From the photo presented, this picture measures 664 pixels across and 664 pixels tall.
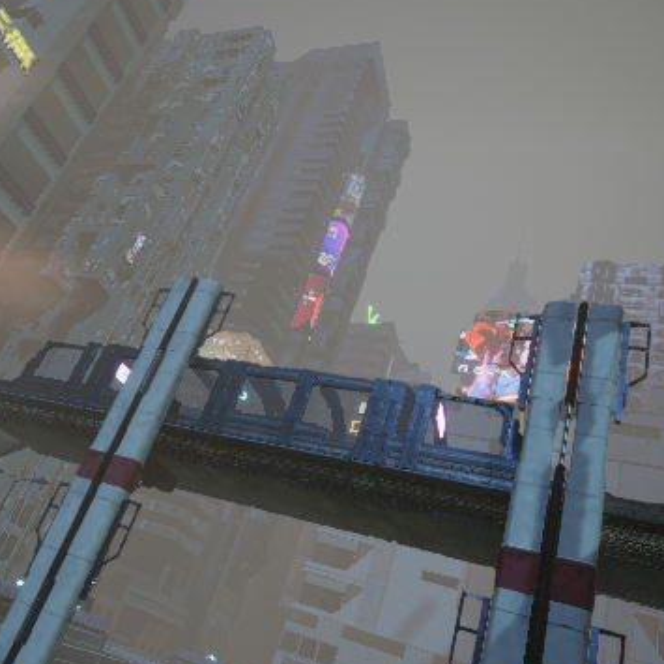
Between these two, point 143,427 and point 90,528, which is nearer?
point 90,528

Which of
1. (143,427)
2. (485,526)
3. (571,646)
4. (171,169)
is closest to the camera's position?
(571,646)

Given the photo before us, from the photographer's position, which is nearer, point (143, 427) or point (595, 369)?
point (595, 369)

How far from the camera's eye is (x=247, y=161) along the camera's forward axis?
8016 centimetres

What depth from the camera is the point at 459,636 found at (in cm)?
7366

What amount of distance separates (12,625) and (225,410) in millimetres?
9861

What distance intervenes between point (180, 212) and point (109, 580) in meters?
44.9

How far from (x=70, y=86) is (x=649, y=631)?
8444 centimetres

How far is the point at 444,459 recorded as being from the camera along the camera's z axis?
1870cm

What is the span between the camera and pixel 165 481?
75.2 ft

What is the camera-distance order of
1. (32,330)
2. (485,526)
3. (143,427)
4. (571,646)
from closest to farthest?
1. (571,646)
2. (485,526)
3. (143,427)
4. (32,330)

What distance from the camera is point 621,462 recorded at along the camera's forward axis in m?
82.8

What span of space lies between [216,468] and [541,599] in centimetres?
1145

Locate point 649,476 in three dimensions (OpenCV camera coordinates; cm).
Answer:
(4039, 1908, 8102)

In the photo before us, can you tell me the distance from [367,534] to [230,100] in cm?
6511

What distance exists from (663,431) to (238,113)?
6906 centimetres

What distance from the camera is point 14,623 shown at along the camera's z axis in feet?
55.9

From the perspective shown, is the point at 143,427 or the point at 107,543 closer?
the point at 107,543

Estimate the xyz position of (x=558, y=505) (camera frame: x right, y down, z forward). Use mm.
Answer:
(5725, 4559, 15813)

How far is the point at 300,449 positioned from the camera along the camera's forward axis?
63.9 ft

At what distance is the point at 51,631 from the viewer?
1664 centimetres

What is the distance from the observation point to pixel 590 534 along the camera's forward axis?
1537cm

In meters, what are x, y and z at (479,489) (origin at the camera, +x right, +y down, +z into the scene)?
(4.17, 4.62, 17.53)
